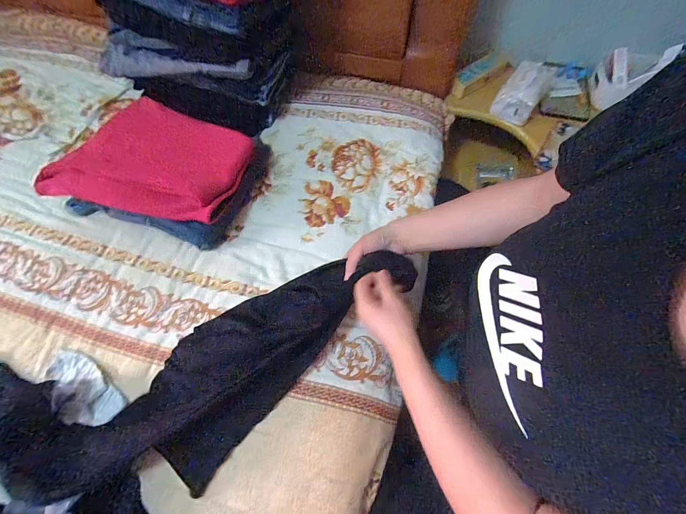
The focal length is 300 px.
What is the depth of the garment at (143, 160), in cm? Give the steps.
Edge pixels: (45, 165), (226, 200)
Real size ≈ 36.0 cm
Apparent size = sqrt((226 - 45)^2 + (200 - 165)^2) = 184 px
Distance = focal length * real size / apparent size = 300 * 36.0 / 184 = 58.7 cm
